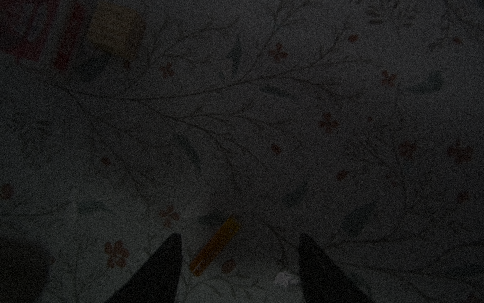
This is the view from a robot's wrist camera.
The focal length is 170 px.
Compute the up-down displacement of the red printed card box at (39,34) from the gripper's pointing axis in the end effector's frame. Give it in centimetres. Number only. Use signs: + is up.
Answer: 10.0
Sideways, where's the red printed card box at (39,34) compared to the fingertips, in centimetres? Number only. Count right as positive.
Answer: -13.8
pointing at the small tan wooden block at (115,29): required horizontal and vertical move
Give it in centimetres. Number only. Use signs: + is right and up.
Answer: -8.7, 10.4
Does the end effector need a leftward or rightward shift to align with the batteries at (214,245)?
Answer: left
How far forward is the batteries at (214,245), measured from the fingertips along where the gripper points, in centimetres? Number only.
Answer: 1.2
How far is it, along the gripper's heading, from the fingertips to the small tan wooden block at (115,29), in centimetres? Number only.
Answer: 8.3
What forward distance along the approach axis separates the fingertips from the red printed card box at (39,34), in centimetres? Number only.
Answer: 7.8
